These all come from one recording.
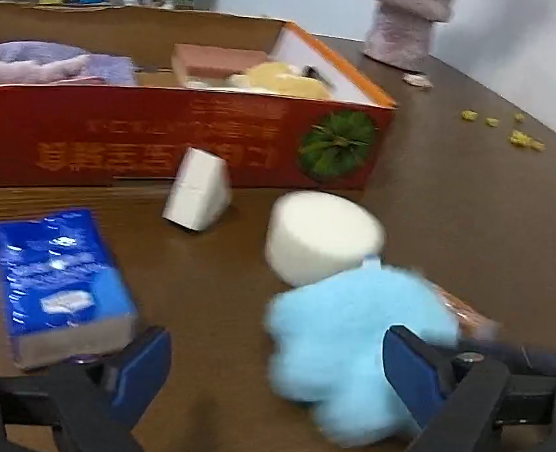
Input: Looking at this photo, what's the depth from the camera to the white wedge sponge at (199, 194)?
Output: around 275 millimetres
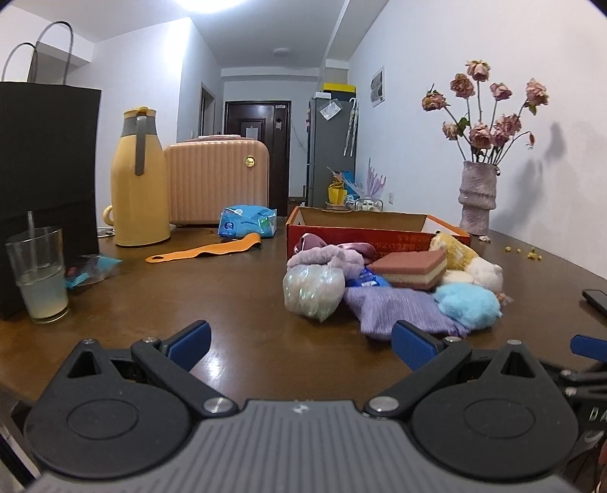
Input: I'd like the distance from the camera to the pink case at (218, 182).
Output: around 712 millimetres
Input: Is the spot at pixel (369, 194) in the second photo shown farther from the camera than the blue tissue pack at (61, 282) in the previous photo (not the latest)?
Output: yep
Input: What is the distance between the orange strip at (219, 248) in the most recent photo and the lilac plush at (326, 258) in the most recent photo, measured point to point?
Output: around 284 millimetres
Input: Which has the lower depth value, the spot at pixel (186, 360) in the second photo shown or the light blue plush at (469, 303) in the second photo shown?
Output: the spot at pixel (186, 360) in the second photo shown
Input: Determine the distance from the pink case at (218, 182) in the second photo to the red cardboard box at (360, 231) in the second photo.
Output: around 437 millimetres
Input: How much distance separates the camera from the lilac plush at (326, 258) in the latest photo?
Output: around 339 millimetres
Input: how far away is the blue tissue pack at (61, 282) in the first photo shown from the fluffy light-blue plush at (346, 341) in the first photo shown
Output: around 122 millimetres
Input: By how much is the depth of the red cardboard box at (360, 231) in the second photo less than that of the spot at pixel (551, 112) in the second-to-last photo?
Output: 260 millimetres
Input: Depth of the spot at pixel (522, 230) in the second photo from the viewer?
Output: around 788 millimetres
